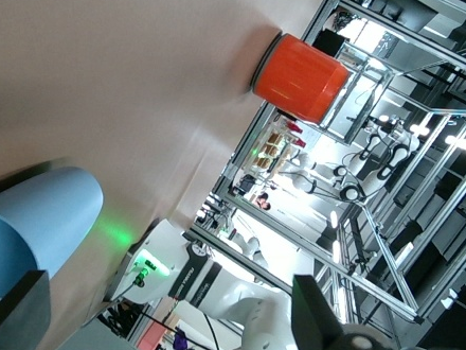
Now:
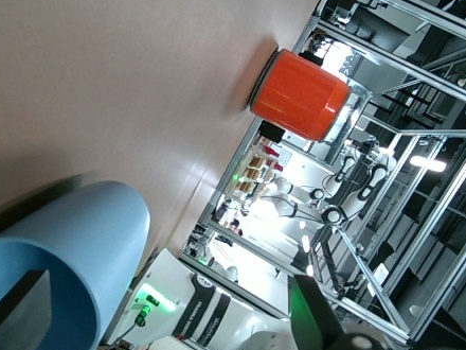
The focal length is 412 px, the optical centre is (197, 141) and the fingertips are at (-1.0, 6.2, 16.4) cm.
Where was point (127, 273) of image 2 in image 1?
[70, 242]
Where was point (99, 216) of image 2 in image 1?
[52, 196]
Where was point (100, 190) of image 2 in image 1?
[58, 175]
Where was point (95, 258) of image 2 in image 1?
[43, 230]
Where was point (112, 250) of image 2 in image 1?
[59, 222]
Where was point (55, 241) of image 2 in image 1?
[14, 215]
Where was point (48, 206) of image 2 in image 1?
[17, 186]
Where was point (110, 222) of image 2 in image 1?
[61, 201]
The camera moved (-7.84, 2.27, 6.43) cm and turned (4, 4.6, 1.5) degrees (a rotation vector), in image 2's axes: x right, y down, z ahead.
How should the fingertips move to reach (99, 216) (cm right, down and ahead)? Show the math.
In image 1: (52, 196)
Lens distortion: small
With the camera's turn undone = (52, 196) rotated by (-4, -4.6, -1.5) degrees = (14, 232)
Parallax in x = 14 - 99 = -85 px
Pixels from centre = 14 - 197 = -183 px
Depth = (focal length × move right - pixels from centre × move ahead) / parallax = (412 × (-7.84) - (-183) × 6.43) / (-85) = (-3230.08 - (-1176.69)) / (-85) = -2053.39 / (-85) = 24.2 cm
Right of the camera = (x - centre x) × depth / focal length = (99 - 197) × 24.2 / 412 = -5.8 cm
Down from the camera = (y - centre y) × depth / focal length = (216 - 141) × 24.2 / 412 = 4.4 cm
From the fingertips = (right, down, depth) - fingertips = (-5.8, 4.4, 24.2) - (-1.0, 6.2, 16.4) = (-4.8, -1.8, 7.8) cm
Between the fingers? no
